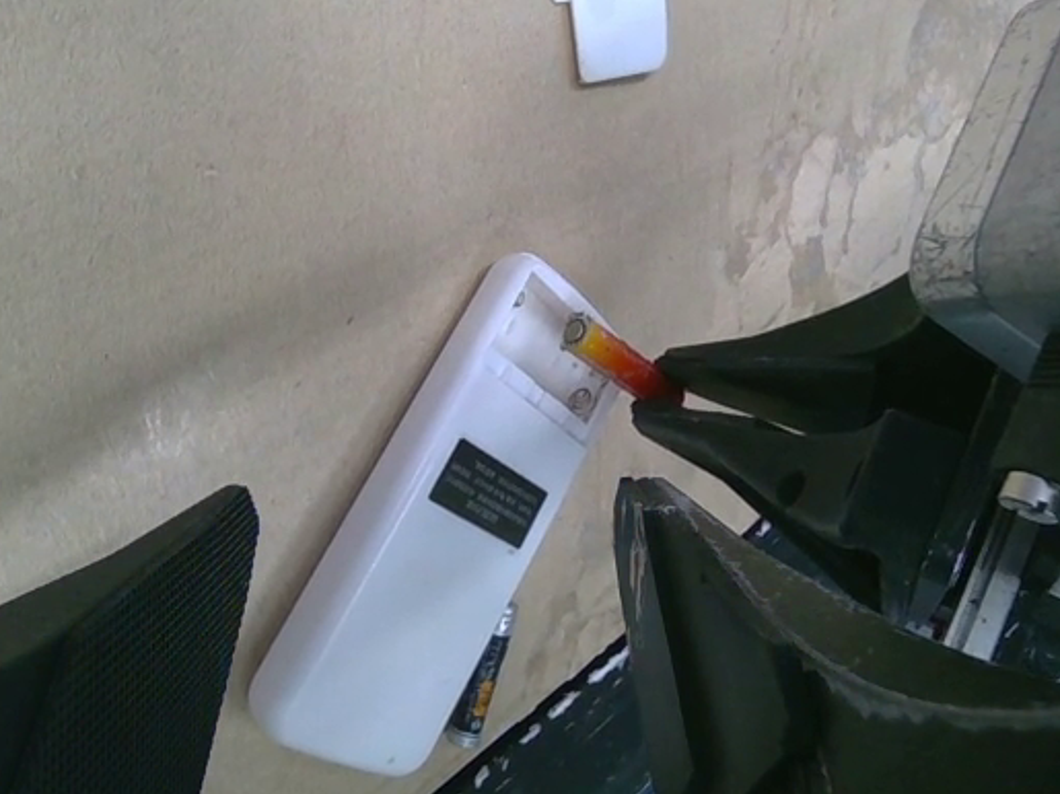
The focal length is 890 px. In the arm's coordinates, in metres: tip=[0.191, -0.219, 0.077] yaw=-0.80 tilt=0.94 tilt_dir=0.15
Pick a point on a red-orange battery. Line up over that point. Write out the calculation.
Red-orange battery: at (591, 342)
Spot straight below the gripper: (268, 424)
Gap right in the image ≈ 0.080 m
Gap up in the image ≈ 0.016 m
Image right, in the arm's axes = (cos(yaw), sin(yaw)) = (cos(-0.80), sin(-0.80)) = (0.697, -0.717)
Image up, in the arm's axes = (-sin(yaw), cos(yaw)) = (0.717, 0.697)
Move = gap right × image right + gap up × image up = 0.080 × (0.697, -0.717) + 0.016 × (0.717, 0.697) = (0.067, -0.046) m
Goal = tip + move = (0.191, -0.219) + (0.067, -0.046) = (0.258, -0.265) m
Length of the move = √(0.067² + (-0.046)²) = 0.081 m
Already lined up (within 0.02 m)? 0.081 ≥ 0.02, so no
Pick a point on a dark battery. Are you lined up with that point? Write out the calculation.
Dark battery: at (464, 731)
Spot straight below the gripper: (268, 424)
Gap right in the image ≈ 0.055 m
Gap up in the image ≈ -0.094 m
Image right, in the arm's axes = (cos(yaw), sin(yaw)) = (cos(-0.80), sin(-0.80)) = (0.697, -0.717)
Image up, in the arm's axes = (-sin(yaw), cos(yaw)) = (0.717, 0.697)
Move = gap right × image right + gap up × image up = 0.055 × (0.697, -0.717) + (-0.094) × (0.717, 0.697) = (-0.029, -0.105) m
Goal = tip + move = (0.191, -0.219) + (-0.029, -0.105) = (0.162, -0.324) m
Length of the move = √((-0.029)² + (-0.105)²) = 0.109 m
Lined up (within 0.02 m)? 0.109 ≥ 0.02, so no
